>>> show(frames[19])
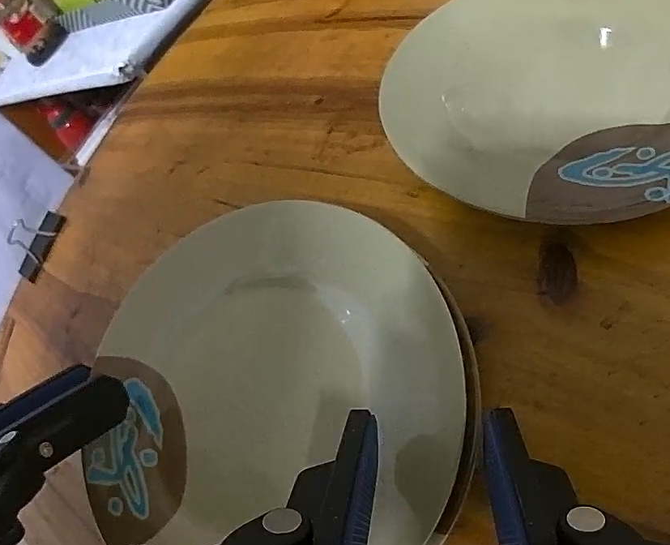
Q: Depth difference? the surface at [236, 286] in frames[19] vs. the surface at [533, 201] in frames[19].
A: Approx. 2.8 cm.
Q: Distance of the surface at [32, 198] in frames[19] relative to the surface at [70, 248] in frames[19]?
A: Approx. 90.2 cm.
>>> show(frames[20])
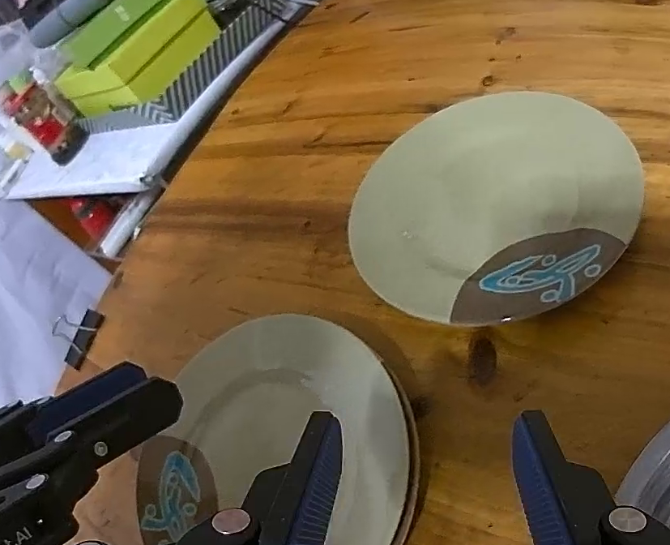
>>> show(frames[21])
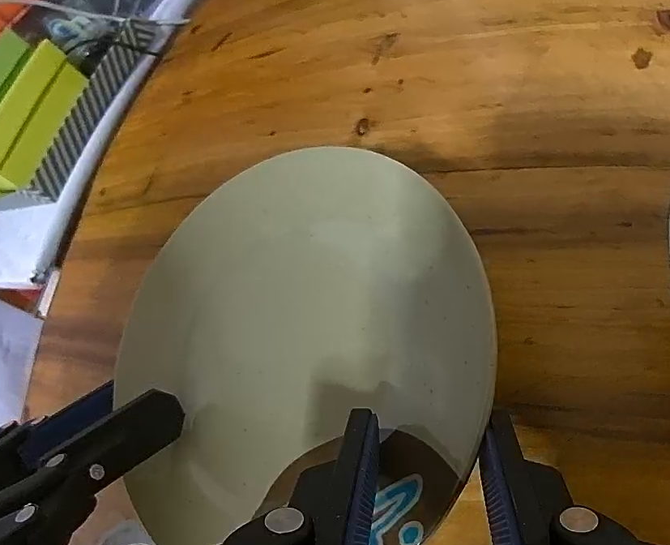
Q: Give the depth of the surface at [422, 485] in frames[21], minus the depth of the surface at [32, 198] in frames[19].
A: -88.1 cm.
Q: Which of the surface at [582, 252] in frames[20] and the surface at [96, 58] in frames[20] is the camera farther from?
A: The surface at [96, 58] in frames[20].
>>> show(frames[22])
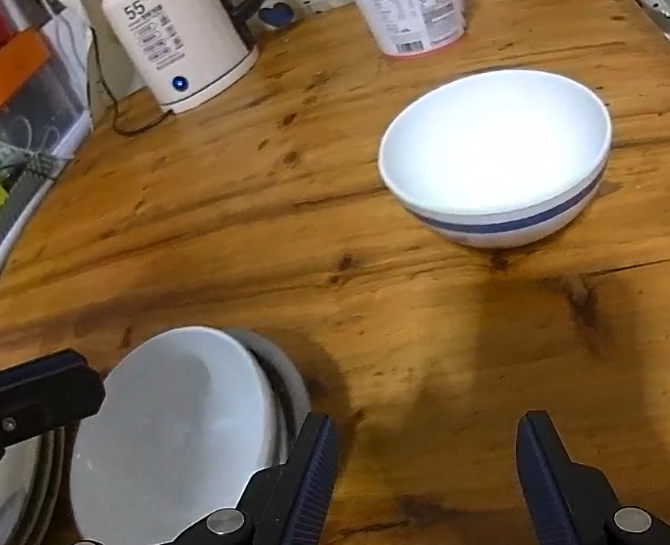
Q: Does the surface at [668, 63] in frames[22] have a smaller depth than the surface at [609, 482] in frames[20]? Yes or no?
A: No.
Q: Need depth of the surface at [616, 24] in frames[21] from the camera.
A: Approx. 19.5 cm.
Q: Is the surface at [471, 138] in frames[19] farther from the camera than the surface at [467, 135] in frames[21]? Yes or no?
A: No.
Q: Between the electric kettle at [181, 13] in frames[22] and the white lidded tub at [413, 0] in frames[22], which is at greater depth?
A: The electric kettle.
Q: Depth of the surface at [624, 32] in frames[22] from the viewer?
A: Approx. 34.2 cm.
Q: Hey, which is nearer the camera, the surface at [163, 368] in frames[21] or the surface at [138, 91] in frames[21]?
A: The surface at [163, 368] in frames[21].
